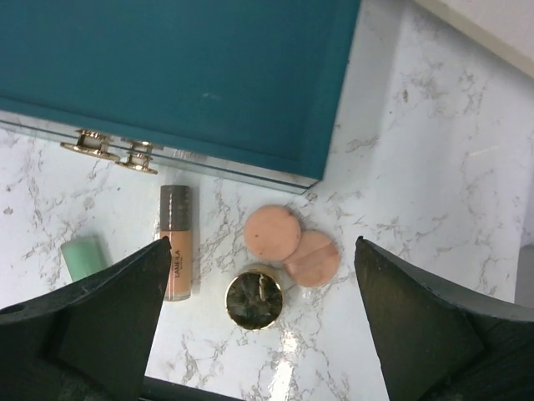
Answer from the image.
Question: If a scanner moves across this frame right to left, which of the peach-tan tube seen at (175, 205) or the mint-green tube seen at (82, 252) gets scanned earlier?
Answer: the peach-tan tube

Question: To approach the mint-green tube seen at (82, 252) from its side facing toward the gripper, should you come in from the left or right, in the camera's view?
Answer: right

